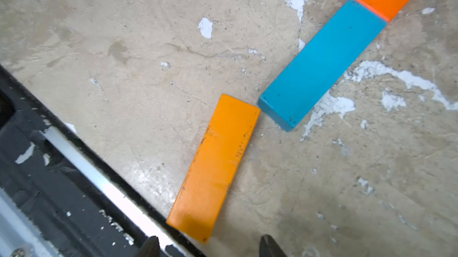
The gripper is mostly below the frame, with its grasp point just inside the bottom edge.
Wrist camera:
(1) What's the straight-line gap from fingertip to the blue bar at pixel [322, 63], in millimetres?
Solution: 124
(2) Gripper vs the lowest orange bar at pixel [214, 166] in the camera picture: move up or move down to point straight at it?
Solution: up
(3) By how much, and which way, is the lowest orange bar at pixel [214, 166] off to the side of the gripper, in millimetres?
Solution: right: 3
(4) How far ahead of your fingertips is the lowest orange bar at pixel [214, 166], counting only the way the gripper faces, in millimetres?
Solution: 38
